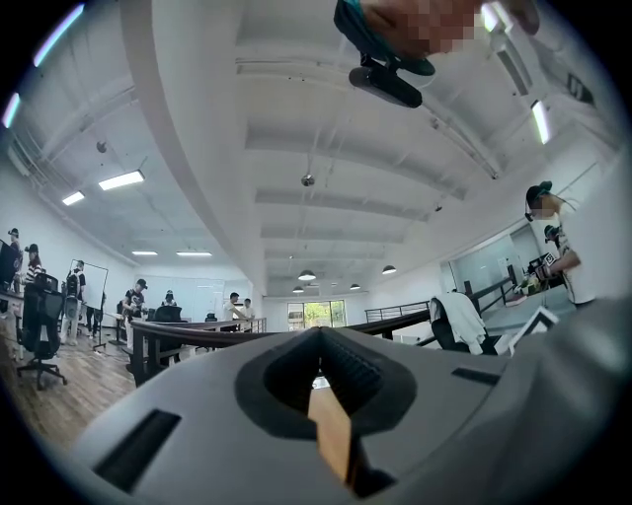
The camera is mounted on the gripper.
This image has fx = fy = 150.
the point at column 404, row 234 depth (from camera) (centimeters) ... 555
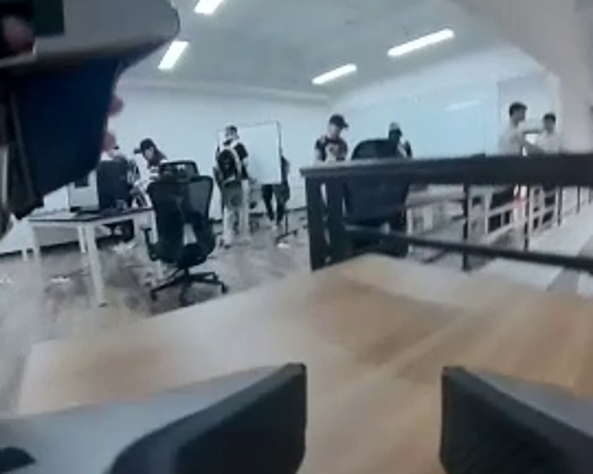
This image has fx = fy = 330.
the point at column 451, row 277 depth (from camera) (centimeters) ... 66
